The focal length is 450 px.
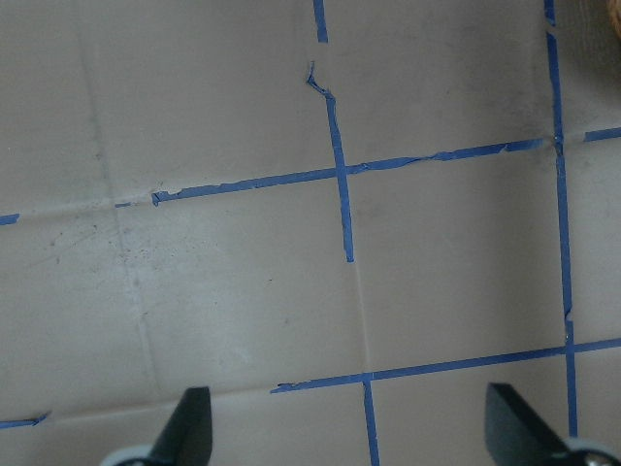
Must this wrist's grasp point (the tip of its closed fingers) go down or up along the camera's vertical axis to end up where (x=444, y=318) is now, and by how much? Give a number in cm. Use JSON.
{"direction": "down", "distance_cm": 4.1}

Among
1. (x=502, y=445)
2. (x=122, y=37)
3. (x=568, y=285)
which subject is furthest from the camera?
(x=568, y=285)

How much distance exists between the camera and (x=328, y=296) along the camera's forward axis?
0.51m

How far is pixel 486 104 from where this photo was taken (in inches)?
18.75

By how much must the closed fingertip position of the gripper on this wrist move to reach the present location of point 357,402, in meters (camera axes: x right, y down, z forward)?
(0.037, 0.142, 0.366)

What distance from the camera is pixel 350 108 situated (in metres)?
0.48

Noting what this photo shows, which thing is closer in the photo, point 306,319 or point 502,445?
point 502,445

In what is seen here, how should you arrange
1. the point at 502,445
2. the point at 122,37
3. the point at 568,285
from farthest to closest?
the point at 568,285 → the point at 122,37 → the point at 502,445

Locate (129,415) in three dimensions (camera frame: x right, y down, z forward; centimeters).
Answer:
(-22.0, 21.8, 52.8)

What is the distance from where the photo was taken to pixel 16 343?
20.25 inches

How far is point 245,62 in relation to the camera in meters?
0.47

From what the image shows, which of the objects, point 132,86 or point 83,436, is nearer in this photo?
point 132,86

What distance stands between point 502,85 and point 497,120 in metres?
0.04

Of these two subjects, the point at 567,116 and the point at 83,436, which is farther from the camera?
the point at 83,436

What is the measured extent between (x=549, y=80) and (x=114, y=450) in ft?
2.13

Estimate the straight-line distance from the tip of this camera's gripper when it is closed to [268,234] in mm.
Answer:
347

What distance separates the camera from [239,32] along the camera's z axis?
0.47 m

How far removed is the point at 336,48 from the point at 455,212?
8.54 inches

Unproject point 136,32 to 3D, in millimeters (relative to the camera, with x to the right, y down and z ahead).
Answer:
(-187, -205, 464)

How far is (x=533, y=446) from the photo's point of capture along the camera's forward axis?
0.11 meters

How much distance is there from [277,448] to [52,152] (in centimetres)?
42.0

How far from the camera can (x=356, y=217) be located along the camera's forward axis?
0.49 metres

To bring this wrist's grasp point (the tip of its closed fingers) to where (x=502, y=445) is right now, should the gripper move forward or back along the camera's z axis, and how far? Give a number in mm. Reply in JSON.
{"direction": "back", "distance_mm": 27}

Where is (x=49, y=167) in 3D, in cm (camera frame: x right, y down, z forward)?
(-29.0, -6.8, 48.5)

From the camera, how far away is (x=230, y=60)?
0.47 meters

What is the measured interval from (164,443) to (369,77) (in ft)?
1.41

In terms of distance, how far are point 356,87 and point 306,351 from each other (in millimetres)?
299
